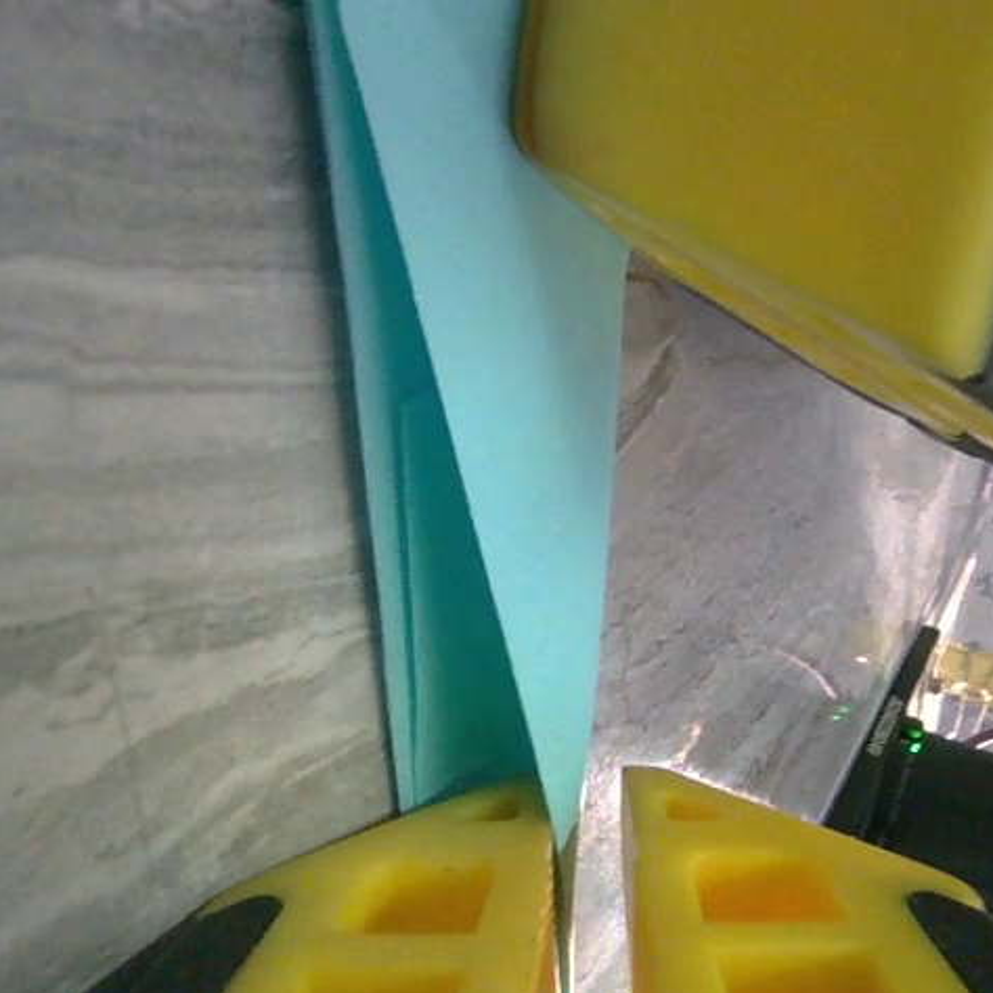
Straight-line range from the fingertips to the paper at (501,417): 4.7 centimeters.
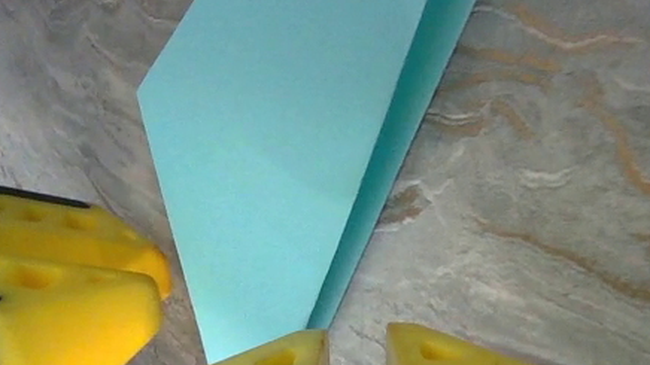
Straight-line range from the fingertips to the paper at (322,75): 5.4 centimeters.
